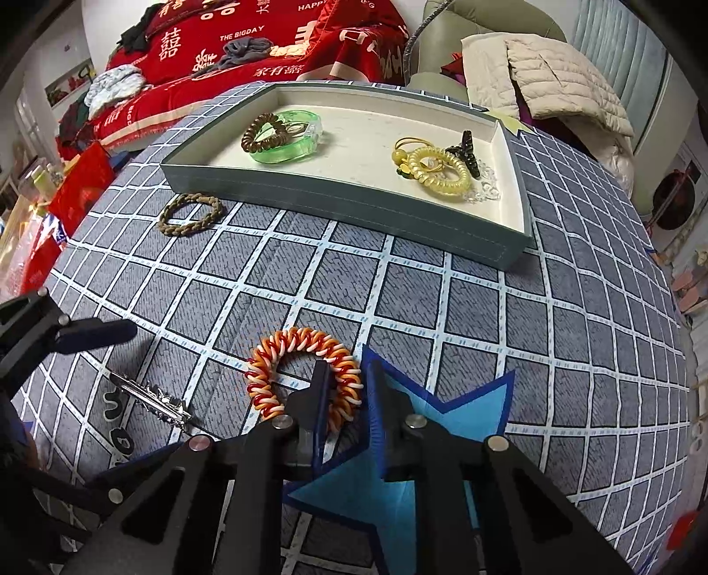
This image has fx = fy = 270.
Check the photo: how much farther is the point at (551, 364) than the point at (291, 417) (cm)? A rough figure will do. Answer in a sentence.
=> My estimate is 5 cm.
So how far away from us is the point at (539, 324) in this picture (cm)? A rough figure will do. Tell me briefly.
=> Estimated at 14 cm.
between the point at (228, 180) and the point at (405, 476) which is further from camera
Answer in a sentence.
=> The point at (228, 180) is further.
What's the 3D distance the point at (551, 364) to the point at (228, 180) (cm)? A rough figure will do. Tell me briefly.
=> Approximately 25 cm.
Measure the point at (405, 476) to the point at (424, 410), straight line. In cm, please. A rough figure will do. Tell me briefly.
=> Somewhere around 6 cm.
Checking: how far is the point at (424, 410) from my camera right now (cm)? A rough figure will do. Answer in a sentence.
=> It's roughly 12 cm from the lens.
